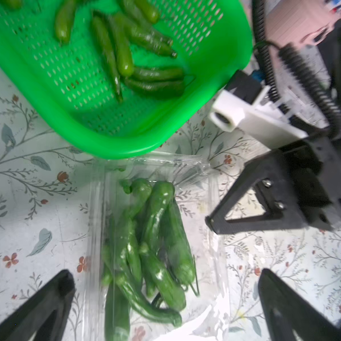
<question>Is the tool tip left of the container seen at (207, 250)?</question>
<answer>Yes.</answer>
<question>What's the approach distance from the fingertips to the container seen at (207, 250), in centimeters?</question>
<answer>12.8cm.</answer>
